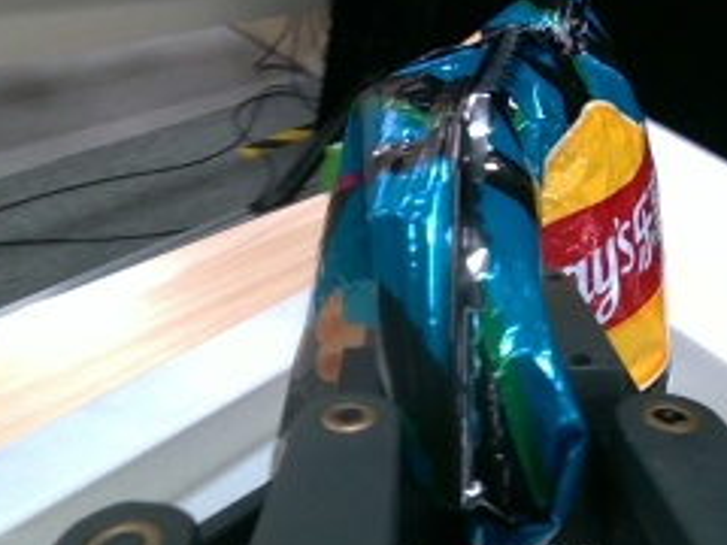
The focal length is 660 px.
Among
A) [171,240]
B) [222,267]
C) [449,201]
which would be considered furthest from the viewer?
[171,240]

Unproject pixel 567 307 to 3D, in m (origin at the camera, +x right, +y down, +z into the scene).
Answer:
(0.029, 0.005, 0.090)

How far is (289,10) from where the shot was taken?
179.7cm

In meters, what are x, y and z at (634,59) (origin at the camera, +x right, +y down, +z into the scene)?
(0.555, -0.437, 1.304)

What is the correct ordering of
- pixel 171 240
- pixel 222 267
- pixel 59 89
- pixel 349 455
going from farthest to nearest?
pixel 59 89 → pixel 171 240 → pixel 222 267 → pixel 349 455

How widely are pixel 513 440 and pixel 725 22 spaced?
4.440 feet

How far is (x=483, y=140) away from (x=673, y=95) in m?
1.37

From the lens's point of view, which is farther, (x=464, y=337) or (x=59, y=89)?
(x=59, y=89)

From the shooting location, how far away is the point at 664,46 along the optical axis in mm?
1252

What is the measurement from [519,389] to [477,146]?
0.03 meters

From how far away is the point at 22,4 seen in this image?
128.7 centimetres

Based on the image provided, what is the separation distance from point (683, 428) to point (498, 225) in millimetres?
33

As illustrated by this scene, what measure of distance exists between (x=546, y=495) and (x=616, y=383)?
1.6 centimetres

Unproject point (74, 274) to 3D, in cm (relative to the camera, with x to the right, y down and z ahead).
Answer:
(-55.4, 0.3, 130.4)

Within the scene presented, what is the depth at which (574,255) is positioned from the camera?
11.3 centimetres

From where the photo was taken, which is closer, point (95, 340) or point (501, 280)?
point (501, 280)

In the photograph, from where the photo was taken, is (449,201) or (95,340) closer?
(449,201)

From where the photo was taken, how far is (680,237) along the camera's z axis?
455 millimetres

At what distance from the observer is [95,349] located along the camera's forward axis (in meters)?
0.31

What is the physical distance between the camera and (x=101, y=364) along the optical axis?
1.002 ft

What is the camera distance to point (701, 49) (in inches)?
47.40

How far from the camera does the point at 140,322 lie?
329 mm

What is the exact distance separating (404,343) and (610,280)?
0.06 m
